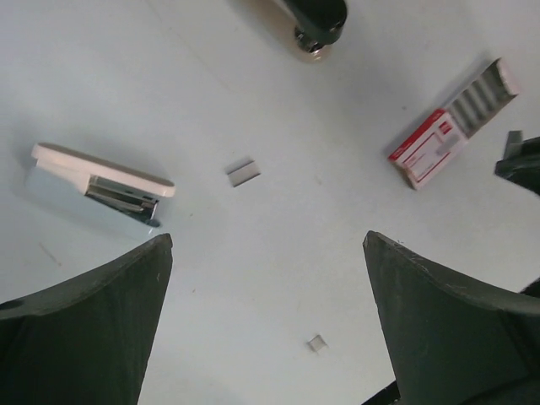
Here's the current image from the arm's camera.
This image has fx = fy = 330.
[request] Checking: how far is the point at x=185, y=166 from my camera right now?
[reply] 0.280 m.
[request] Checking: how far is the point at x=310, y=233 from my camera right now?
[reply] 0.308 m.
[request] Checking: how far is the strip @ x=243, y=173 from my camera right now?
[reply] 0.288 m.
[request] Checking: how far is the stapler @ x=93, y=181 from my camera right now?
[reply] 0.249 m.
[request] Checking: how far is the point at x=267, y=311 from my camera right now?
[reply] 0.315 m.
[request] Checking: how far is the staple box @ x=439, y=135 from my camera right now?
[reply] 0.303 m.
